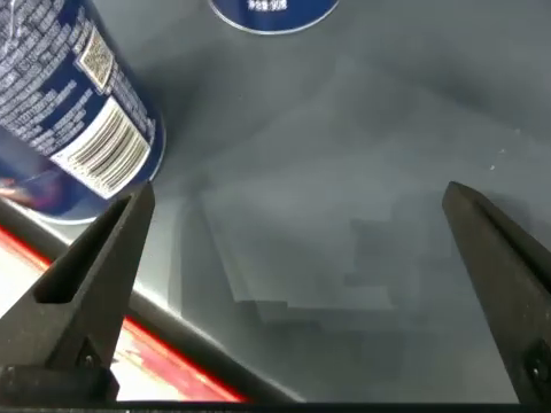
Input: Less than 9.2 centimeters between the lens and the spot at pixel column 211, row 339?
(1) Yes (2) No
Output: (2) No
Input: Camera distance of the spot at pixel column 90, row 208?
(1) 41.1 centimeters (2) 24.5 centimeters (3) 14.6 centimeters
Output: (3) 14.6 centimeters
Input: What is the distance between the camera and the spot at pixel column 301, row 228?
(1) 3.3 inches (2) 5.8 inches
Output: (2) 5.8 inches
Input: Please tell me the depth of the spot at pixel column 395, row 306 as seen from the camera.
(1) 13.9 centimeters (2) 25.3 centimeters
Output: (1) 13.9 centimeters
